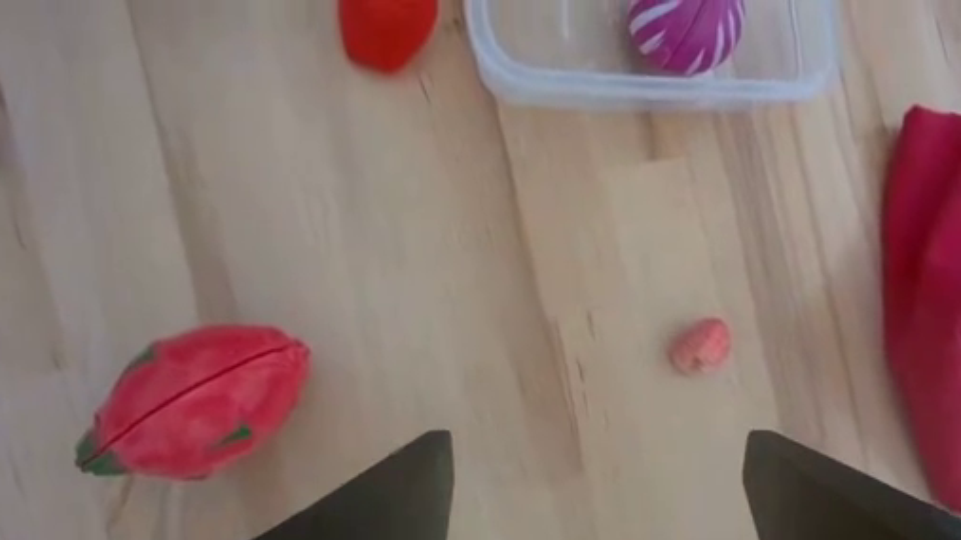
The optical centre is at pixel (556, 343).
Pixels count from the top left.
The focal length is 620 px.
Find the striped purple ball in the camera frame (x right, y down, z forward) and report its coordinates in centimetres. -> (6.0, -14.1, 27.2)
